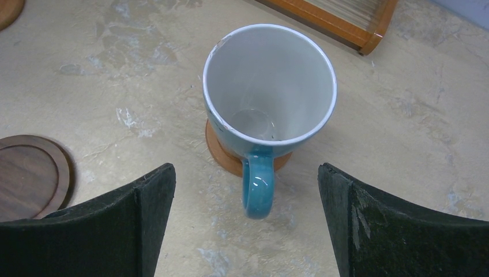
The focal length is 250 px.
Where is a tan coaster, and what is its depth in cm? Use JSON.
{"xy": [222, 157], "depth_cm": 23.7}
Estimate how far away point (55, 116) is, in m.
0.235
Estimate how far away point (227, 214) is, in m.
0.229
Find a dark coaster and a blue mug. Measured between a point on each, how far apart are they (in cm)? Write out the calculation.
Dark coaster: at (29, 173), depth ≈ 21.3 cm
Blue mug: at (270, 87), depth ≈ 21.0 cm
Difference across the image ≈ 21.9 cm
Depth difference = 21.3 - 21.0 = 0.3 cm
Straight-line distance = sqrt(difference across the image^2 + depth difference^2) = sqrt(21.9^2 + 0.3^2) = 21.9 cm
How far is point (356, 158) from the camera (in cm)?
26.1
